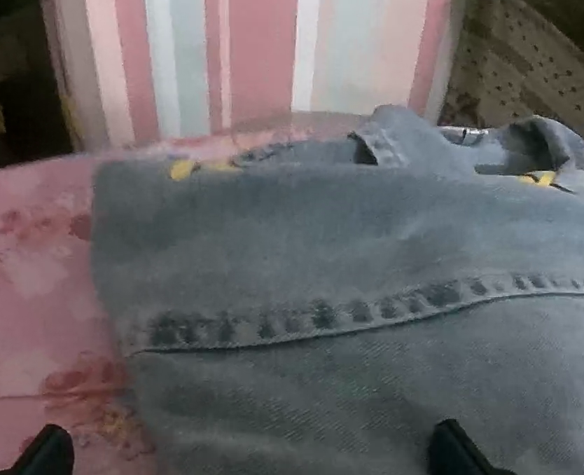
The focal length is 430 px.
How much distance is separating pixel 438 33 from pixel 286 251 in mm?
762

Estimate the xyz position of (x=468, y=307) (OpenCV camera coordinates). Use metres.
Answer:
(0.059, 0.021, 0.134)

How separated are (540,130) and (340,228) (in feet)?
0.702

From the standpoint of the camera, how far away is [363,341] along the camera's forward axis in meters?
0.126

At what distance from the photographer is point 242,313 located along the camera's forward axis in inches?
5.22

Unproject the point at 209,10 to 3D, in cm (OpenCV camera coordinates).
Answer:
(-11.9, -36.5, 61.3)

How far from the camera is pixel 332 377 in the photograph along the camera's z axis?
11.9 cm

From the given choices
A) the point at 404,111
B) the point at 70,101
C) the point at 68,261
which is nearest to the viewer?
the point at 68,261

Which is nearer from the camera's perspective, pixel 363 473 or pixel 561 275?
pixel 363 473

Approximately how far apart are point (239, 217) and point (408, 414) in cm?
8.9

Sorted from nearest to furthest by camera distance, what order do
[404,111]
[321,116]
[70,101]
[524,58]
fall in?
[404,111]
[70,101]
[524,58]
[321,116]

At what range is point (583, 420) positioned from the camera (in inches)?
4.16

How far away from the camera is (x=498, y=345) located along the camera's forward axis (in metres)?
0.124

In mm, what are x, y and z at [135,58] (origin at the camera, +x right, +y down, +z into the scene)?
(-242, -300, 631)

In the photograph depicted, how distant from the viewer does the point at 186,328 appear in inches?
5.09

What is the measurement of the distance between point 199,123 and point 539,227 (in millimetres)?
671

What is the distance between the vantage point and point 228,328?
0.423 ft

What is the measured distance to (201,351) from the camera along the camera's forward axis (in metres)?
0.124

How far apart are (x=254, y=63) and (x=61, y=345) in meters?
0.645

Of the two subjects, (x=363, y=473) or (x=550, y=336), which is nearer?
(x=363, y=473)

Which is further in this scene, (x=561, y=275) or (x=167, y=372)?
(x=561, y=275)

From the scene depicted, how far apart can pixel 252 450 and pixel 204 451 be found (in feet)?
0.044

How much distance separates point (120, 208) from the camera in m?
0.166
